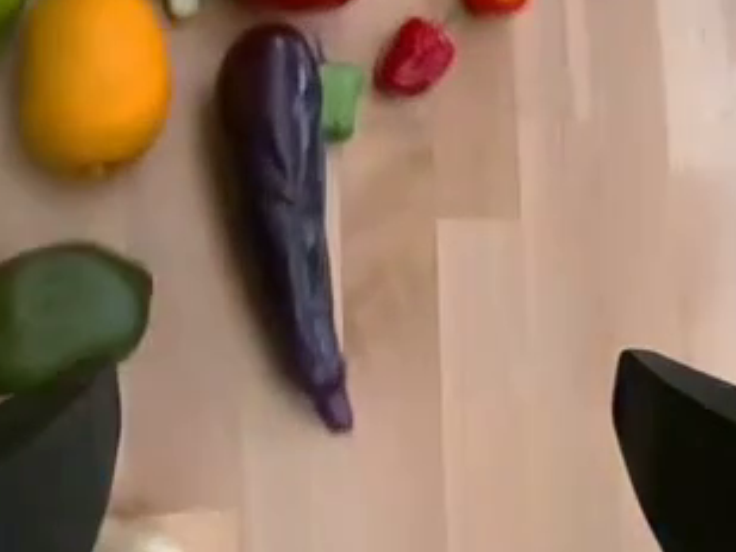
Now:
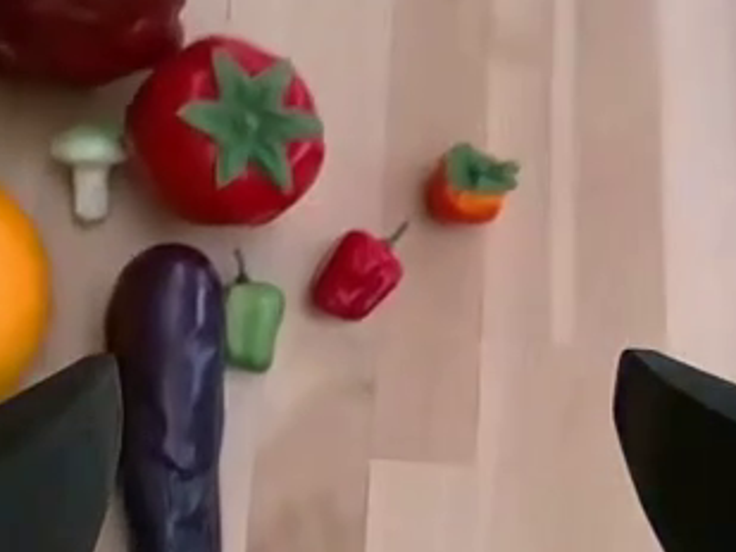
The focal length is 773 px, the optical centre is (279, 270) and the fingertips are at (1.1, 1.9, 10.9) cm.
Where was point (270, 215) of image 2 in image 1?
out of view
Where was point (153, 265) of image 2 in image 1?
[256, 41]
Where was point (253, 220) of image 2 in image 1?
[338, 0]
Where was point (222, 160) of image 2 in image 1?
out of view
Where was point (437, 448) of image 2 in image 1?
[489, 207]
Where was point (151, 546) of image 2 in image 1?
[277, 276]
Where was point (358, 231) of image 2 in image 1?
[416, 18]
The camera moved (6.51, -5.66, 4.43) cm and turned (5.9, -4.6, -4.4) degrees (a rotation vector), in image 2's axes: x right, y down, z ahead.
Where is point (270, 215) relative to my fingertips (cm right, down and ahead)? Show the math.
Match in image 1: out of view, so can't triangulate
Depth by eye ≈ 27.2 cm
Right of the camera = (x - centre x) · depth / focal length = (270 - 279) · 27.2 / 773 = -0.3 cm
Down from the camera = (y - centre y) · depth / focal length = (215 - 270) · 27.2 / 773 = -1.9 cm
From the fingertips = (right, down, depth) - fingertips = (-0.3, -1.9, 27.2) - (1.1, 1.9, 10.9) = (-1.4, -3.8, 16.3) cm
Between the fingers? no
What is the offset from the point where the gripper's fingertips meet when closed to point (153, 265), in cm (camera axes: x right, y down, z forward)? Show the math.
Match in image 1: (256, 41)
Lens distortion: small
Corrected for the turn = (256, 41) rotated by (-5.9, 4.6, 4.4) degrees = (332, 126)
Parallax in x = 332 - 153 = 179 px
Pixels from centre = 332 - 279 = 53 px
Depth = (focal length · move right - pixels from centre · move ahead) / parallax = (773 · 6.51 - 53 · 4.43) / 179 = (5032.23 - 234.79) / 179 = 4797.44 / 179 = 26.8 cm
Right of the camera = (x - centre x) · depth / focal length = (153 - 279) · 26.8 / 773 = -4.4 cm
Down from the camera = (y - centre y) · depth / focal length = (265 - 270) · 26.8 / 773 = -0.2 cm
From the fingertips = (right, down, depth) - fingertips = (-4.4, -0.2, 26.8) - (1.1, 1.9, 10.9) = (-5.5, -2.1, 15.9) cm
Between the fingers? no
